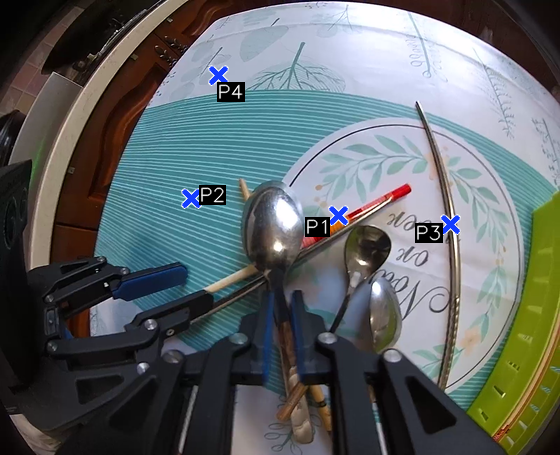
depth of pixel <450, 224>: 10.3 cm.
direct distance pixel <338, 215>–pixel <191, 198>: 11.7 cm.
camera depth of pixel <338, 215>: 12.8 cm.
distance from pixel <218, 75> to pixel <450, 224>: 26.1 cm.
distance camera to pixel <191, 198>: 16.5 cm.
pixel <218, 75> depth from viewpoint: 18.0 cm.
